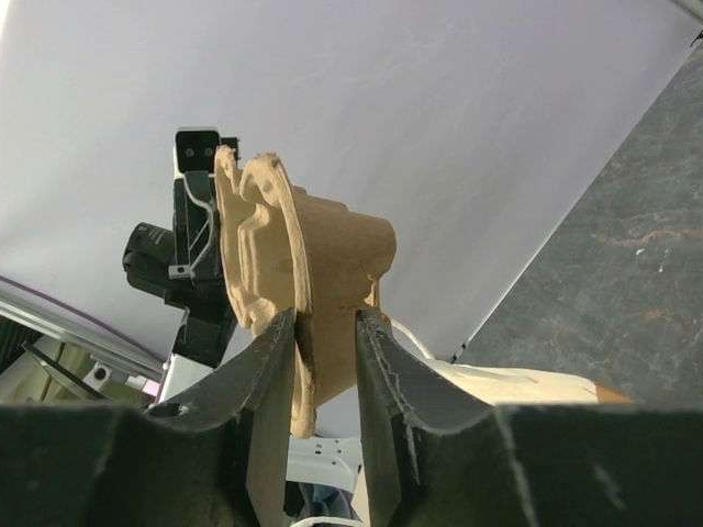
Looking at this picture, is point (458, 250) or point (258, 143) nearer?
point (258, 143)

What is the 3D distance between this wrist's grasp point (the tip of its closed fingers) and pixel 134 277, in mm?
386

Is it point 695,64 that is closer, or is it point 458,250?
point 695,64

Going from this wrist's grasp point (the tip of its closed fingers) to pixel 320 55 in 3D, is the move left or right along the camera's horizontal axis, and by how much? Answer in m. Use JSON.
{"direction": "left", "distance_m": 0.041}

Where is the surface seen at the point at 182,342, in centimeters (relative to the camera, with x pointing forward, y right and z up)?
(51.2, -18.5, -8.6)

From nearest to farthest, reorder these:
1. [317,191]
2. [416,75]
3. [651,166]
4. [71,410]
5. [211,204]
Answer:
[71,410]
[211,204]
[651,166]
[416,75]
[317,191]

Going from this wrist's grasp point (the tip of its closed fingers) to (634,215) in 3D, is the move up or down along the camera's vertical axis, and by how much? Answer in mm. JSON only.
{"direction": "up", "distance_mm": 80}

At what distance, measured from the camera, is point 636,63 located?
761mm

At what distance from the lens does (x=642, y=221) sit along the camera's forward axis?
0.623 m

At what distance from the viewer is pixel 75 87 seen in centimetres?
74.1

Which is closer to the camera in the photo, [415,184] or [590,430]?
[590,430]

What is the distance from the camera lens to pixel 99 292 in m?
0.887

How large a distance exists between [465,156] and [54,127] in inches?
27.15

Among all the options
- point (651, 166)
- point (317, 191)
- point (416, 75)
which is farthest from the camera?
point (317, 191)

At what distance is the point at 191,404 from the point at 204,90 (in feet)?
2.530

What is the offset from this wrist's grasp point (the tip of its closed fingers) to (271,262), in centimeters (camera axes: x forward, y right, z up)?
(8.3, -3.1, 1.8)

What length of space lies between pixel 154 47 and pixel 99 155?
20.5 cm

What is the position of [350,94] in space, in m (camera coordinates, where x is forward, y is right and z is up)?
(0.765, -0.002, 0.271)

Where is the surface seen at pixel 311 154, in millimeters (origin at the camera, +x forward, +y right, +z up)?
(800, -69, 185)

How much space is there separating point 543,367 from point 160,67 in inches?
28.62

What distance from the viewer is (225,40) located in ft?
2.378

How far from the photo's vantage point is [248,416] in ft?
0.226

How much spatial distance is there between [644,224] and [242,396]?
0.668m

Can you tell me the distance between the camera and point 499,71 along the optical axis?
29.92 inches

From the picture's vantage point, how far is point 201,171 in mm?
424

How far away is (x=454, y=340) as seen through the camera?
3.125 feet

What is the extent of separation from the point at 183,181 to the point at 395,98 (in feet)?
1.497
